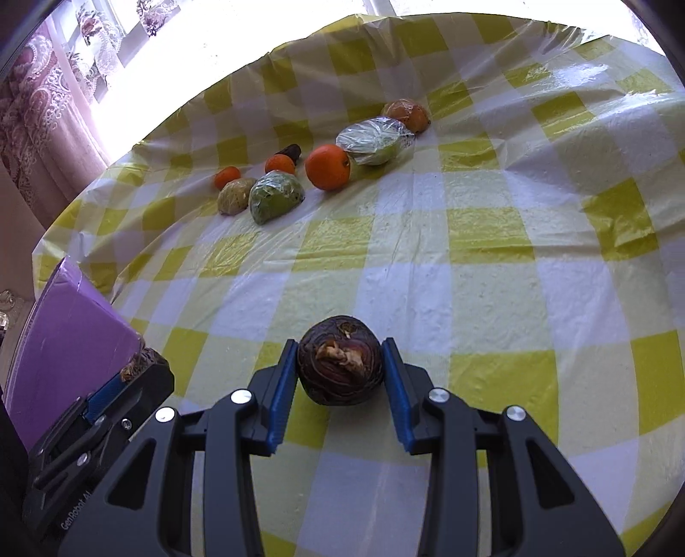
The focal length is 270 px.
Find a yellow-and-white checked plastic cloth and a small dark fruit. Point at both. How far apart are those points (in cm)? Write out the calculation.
Yellow-and-white checked plastic cloth: at (517, 254), depth ≈ 13.7 cm
Small dark fruit: at (338, 352), depth ≈ 10.3 cm
Gap in the image plane ≈ 11.9 cm
Depth gap = 13.7 - 10.3 = 3.4 cm
Straight-line distance = sqrt(gap in the image plane^2 + depth gap^2) = sqrt(11.9^2 + 3.4^2) = 12.4 cm
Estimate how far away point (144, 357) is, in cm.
11.0
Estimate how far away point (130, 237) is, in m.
0.325
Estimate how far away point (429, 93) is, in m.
0.266
